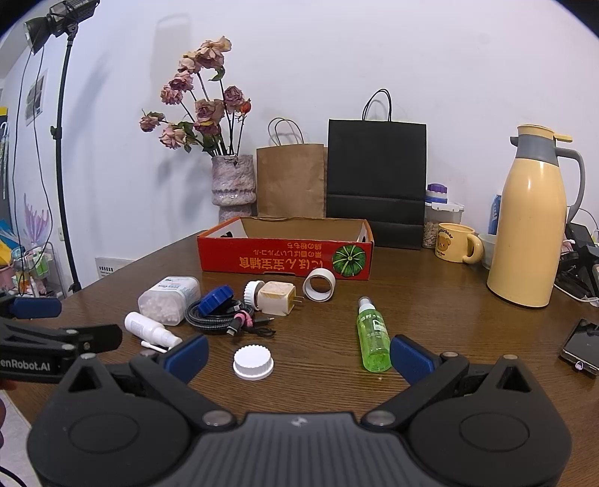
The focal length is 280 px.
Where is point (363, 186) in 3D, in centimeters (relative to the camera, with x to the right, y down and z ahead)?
(15.7, -21.1, 66.9)

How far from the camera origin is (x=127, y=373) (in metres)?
0.073

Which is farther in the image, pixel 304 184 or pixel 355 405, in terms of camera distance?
pixel 304 184

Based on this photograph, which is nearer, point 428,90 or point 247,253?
point 247,253

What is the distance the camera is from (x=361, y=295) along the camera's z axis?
0.435 m

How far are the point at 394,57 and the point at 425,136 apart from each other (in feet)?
0.967

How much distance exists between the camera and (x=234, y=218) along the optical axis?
0.687 m

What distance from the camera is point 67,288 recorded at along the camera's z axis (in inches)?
53.25

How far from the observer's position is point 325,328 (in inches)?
13.65

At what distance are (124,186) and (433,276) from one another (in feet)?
3.883

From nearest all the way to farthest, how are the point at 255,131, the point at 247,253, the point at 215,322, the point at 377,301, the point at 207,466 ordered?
the point at 207,466 < the point at 215,322 < the point at 377,301 < the point at 247,253 < the point at 255,131

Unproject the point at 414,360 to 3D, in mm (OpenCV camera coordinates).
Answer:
(47, 37, 105)

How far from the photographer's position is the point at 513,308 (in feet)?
1.204

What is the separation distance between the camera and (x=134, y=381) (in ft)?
0.238

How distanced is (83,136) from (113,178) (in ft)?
1.205

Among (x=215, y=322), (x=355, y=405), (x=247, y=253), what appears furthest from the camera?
(x=247, y=253)

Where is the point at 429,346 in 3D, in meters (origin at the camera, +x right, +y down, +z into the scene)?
(0.154, 0.091, 0.300)

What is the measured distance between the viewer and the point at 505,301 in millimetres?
394

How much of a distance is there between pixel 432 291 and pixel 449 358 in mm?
400

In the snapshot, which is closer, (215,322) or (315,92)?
(215,322)

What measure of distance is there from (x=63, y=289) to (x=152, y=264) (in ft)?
4.809

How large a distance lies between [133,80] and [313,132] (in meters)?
0.834

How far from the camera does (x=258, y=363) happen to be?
258 mm
